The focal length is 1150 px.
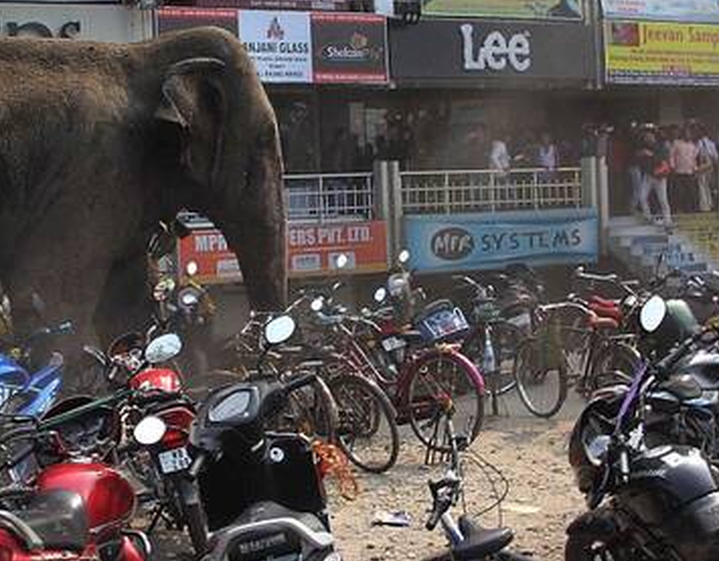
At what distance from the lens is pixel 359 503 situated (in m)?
7.21

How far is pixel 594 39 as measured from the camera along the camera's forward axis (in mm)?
19468

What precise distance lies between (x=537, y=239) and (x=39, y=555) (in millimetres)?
14351

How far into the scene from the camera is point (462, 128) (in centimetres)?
2099

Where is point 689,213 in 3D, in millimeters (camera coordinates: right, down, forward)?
(5582, -1135, 19581)

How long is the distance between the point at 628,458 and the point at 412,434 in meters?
5.32

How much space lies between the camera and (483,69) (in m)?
18.4

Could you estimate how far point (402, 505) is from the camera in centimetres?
716

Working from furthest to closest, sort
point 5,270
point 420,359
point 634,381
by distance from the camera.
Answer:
point 420,359 → point 5,270 → point 634,381

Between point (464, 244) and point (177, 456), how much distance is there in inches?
474

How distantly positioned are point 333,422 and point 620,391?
10.7ft

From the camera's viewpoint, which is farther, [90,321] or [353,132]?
[353,132]

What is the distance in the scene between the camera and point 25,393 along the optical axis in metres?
5.97

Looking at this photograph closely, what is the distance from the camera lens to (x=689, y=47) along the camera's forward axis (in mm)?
20451

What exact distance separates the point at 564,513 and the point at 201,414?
3447 mm

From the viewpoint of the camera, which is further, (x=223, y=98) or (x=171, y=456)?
(x=223, y=98)

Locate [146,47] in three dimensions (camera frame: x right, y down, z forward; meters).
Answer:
(-1.39, -1.53, 7.44)

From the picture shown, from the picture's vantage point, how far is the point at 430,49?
59.2 feet

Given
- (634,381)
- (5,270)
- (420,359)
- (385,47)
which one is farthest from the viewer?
(385,47)

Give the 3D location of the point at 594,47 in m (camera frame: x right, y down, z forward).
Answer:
(3.97, -3.95, 19.47)

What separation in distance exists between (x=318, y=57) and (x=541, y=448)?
964 centimetres

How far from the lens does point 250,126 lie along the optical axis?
7632 millimetres

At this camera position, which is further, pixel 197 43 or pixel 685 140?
pixel 685 140
